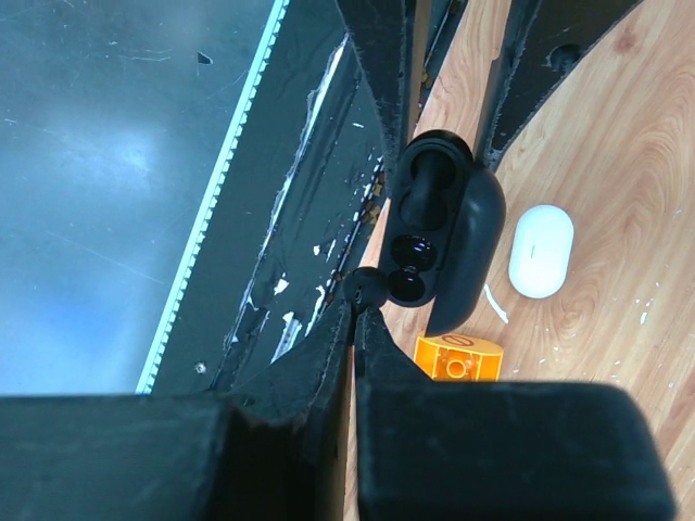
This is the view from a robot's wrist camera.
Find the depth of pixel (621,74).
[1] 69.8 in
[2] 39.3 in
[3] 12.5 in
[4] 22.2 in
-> 3
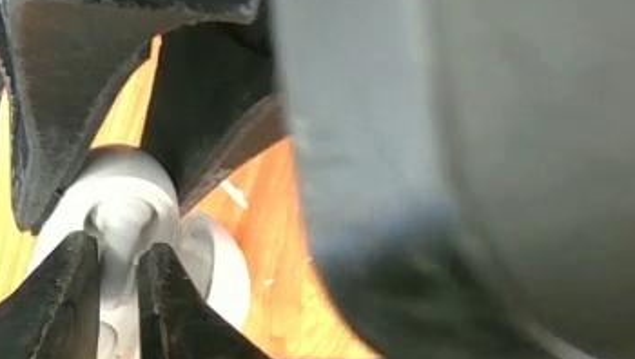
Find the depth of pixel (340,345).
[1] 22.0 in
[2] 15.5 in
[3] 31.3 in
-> 2
